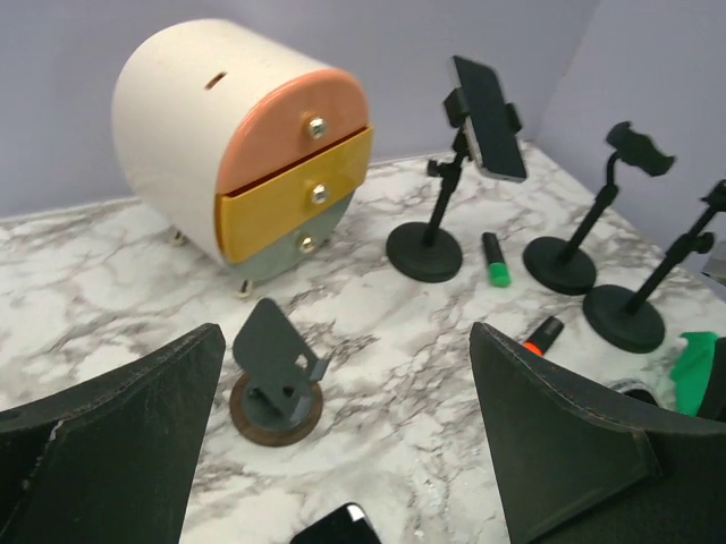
Q: From the camera's view, to sweep the brown disc at pixel [263, 436] away from the gripper, do you sweep to the right?
A: No
Q: If the photo were rotated 180 degrees, which side of the phone at pixel [490, 135] would the brown disc at pixel [263, 436] be on, left or right?
A: Right
